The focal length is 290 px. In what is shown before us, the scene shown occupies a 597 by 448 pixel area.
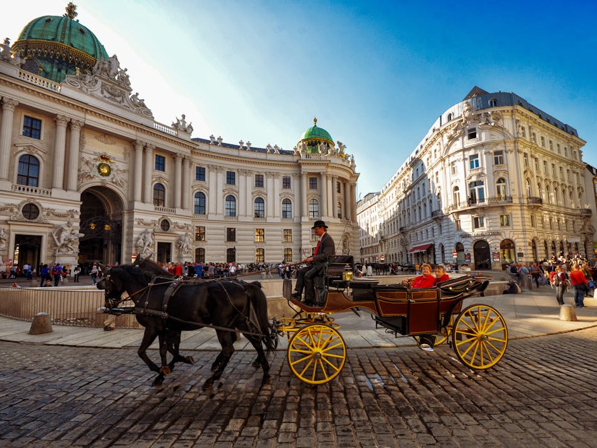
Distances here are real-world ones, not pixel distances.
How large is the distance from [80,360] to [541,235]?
44752mm

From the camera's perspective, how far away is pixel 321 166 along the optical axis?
40840 mm

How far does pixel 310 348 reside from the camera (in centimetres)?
461

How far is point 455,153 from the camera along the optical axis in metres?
38.4

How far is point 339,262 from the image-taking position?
563cm

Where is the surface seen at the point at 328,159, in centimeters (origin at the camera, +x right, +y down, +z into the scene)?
(430, -904, 4123)

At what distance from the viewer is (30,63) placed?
30657 millimetres

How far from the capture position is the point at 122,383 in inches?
183

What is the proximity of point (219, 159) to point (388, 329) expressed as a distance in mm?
34666

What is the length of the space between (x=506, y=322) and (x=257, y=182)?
1361 inches

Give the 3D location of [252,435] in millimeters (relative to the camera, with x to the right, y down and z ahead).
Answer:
(-492, 2257, 3154)

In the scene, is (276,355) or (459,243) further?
(459,243)

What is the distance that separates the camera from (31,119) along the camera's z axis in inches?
993

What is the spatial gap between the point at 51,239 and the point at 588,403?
30.8 meters

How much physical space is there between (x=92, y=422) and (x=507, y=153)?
44011 millimetres

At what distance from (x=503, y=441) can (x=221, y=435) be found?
288 centimetres

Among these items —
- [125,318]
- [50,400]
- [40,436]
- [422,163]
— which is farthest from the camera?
[422,163]

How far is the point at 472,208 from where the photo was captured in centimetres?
3499

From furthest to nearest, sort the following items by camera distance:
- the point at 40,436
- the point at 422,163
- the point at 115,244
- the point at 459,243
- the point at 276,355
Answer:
the point at 422,163, the point at 459,243, the point at 115,244, the point at 276,355, the point at 40,436

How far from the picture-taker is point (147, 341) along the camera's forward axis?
4639 mm

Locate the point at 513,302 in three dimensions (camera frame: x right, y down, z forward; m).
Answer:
(9.28, 3.39, 12.55)

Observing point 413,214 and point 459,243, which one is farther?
point 413,214

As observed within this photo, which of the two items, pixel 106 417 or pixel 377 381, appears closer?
pixel 106 417
